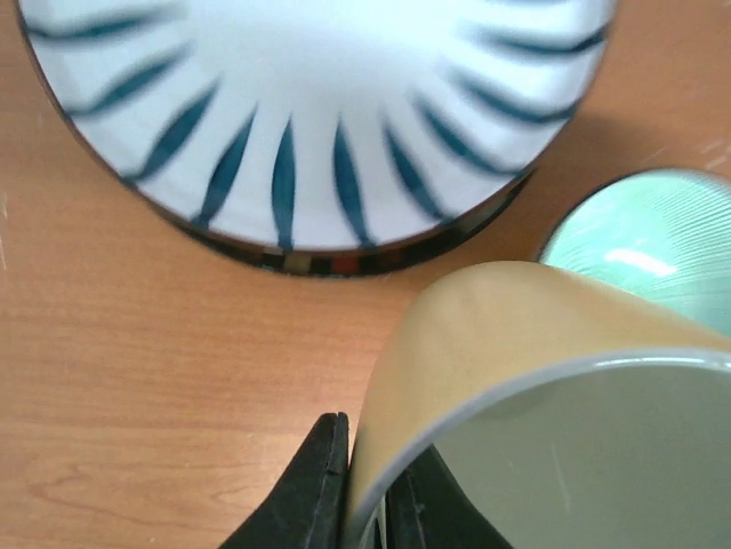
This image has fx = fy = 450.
nearer the camera, the point at 213,472 or the point at 499,466: the point at 499,466
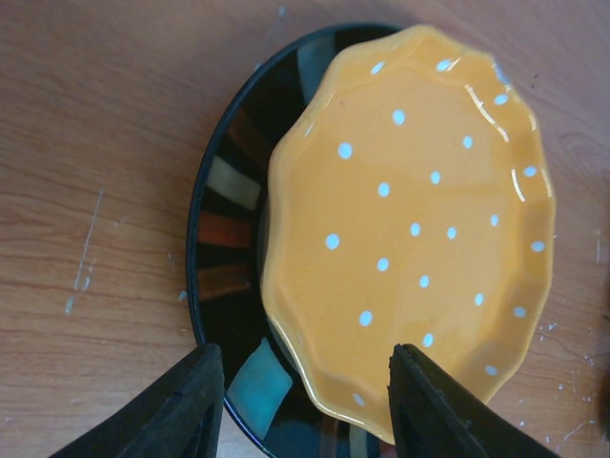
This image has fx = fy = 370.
nearer the camera, the point at 565,324 or the point at 457,393: the point at 457,393
